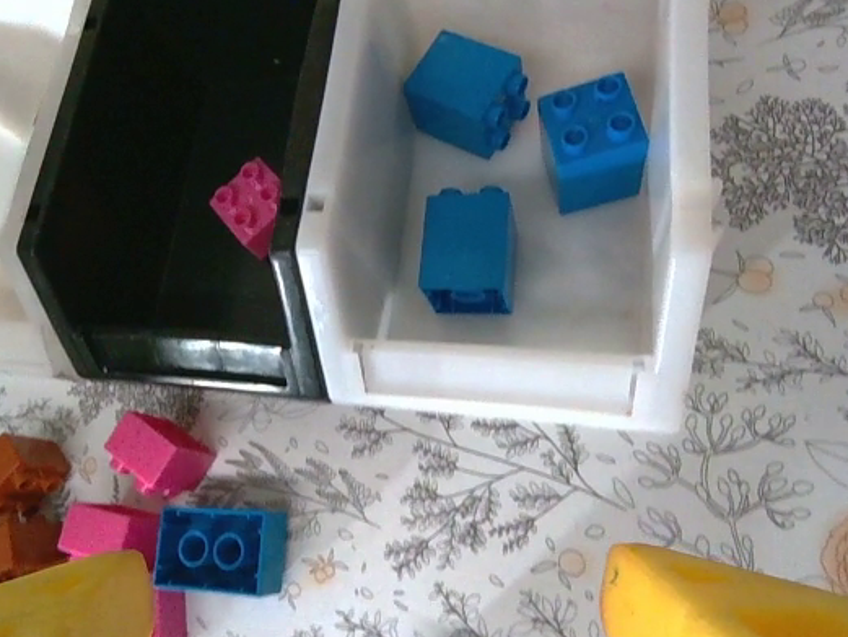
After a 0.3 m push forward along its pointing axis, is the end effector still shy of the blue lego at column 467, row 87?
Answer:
no
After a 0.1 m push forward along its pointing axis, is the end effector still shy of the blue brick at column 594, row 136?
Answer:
yes
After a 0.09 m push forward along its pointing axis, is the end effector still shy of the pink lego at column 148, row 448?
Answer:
yes
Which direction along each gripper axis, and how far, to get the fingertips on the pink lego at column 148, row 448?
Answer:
left by 0.090 m, down by 0.078 m and forward by 0.146 m
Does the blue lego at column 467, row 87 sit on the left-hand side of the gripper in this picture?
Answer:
no
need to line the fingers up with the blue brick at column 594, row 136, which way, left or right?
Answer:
right
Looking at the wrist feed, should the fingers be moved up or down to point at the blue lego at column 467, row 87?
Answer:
up
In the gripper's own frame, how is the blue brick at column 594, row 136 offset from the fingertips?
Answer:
right by 0.080 m, up by 0.042 m and forward by 0.164 m
